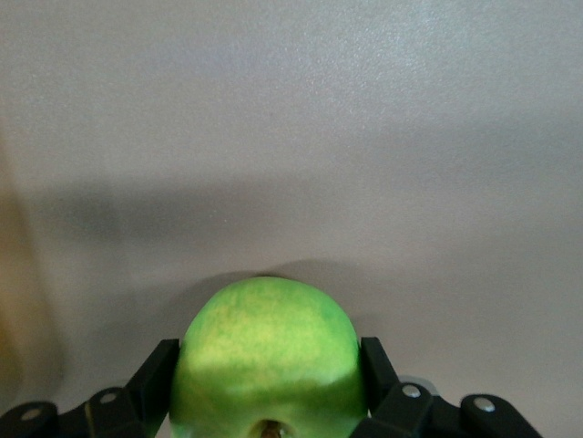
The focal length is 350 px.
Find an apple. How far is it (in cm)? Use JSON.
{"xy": [268, 367], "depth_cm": 11.4}
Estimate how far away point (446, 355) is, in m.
0.189
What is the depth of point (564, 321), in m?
0.188
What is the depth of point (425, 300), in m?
0.180
